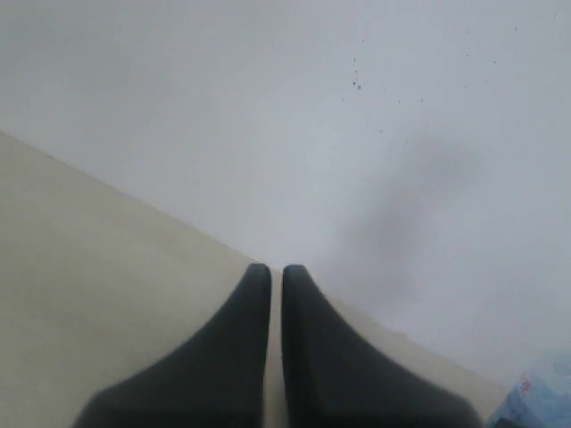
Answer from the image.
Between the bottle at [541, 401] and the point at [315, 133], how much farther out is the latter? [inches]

7.6 in.

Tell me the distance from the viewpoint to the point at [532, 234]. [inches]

26.7 in.

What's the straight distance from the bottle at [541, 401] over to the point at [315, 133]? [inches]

16.0 in.

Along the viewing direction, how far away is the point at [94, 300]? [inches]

17.6 in.

